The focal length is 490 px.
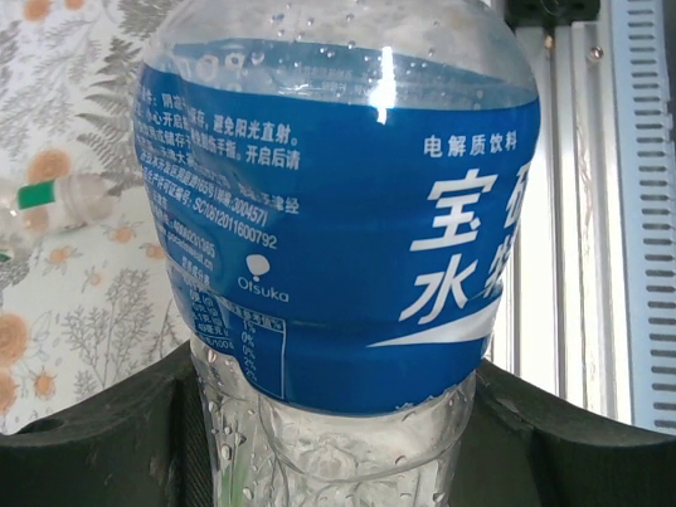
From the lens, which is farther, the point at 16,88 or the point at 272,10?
the point at 16,88

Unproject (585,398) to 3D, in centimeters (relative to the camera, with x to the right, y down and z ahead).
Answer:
(16.6, 9.7, 32.8)

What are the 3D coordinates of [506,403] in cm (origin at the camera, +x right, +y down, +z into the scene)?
(3.0, 2.7, 8.8)

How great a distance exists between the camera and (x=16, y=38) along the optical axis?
466 millimetres

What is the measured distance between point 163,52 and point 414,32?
0.033 meters

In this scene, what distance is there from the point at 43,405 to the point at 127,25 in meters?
0.340

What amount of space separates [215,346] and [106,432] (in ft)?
0.067

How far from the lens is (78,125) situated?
432mm

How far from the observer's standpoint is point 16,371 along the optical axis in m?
0.378

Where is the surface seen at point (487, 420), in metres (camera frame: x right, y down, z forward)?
(0.027, 0.030, 0.088)

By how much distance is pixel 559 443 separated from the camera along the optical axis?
64 millimetres

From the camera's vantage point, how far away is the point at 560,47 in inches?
15.64

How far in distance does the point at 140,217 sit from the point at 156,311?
3.20 inches

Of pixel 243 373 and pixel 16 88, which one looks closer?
pixel 243 373

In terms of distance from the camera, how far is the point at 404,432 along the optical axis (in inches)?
3.17

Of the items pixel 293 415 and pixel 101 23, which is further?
pixel 101 23

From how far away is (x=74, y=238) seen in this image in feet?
1.322

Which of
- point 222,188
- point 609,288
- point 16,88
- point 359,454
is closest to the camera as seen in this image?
point 222,188

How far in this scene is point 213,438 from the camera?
0.100 metres

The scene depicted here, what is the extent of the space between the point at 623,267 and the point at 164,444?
0.350 metres

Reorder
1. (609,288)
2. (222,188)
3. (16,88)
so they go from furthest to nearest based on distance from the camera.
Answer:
(16,88)
(609,288)
(222,188)

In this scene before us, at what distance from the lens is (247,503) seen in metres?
0.098

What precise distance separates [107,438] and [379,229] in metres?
0.047
